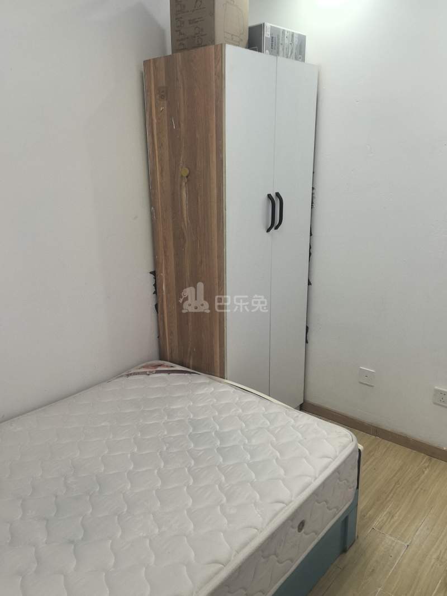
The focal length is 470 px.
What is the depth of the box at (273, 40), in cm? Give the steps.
Endpoints: (248, 34), (305, 48)
Actual size ≈ 27.7 cm
Size in the image = √((305 - 248)² + (48 - 34)²) = 59 px
Distance from the camera = focal length · actual size / size in the image = 470 · 27.7 / 59 = 220.7 cm
